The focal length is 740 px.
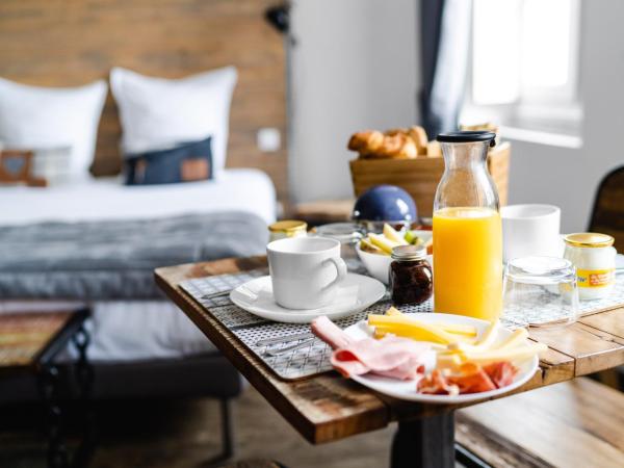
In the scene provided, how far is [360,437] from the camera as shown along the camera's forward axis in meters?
2.32

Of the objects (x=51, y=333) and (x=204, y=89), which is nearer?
(x=51, y=333)

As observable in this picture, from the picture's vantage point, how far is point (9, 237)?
2.50m

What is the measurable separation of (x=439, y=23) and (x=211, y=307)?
229 centimetres

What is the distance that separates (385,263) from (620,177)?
80cm

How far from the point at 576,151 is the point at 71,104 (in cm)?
240

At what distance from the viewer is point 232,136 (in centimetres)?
397

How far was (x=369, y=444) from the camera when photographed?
2.27 metres

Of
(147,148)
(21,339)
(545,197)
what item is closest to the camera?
(21,339)

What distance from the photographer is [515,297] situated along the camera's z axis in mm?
1000

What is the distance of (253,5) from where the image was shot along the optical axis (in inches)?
152

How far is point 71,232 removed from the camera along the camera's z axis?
2539mm

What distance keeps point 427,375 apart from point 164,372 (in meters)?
1.51

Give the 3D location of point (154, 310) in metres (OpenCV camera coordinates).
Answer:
(-0.45, 0.22, 2.13)

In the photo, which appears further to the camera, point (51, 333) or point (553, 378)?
point (51, 333)

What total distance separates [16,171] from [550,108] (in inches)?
94.2

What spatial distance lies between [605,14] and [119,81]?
2.43 m

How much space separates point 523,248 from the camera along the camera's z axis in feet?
3.70

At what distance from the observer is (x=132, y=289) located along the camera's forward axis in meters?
2.12

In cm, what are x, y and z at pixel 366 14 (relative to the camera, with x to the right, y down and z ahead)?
(29, -116, 390)

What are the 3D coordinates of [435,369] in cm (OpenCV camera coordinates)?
(13, 14, 77)

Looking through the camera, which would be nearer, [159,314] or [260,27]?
[159,314]

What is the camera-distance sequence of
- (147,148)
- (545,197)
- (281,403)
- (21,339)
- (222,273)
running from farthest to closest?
1. (147,148)
2. (545,197)
3. (21,339)
4. (222,273)
5. (281,403)
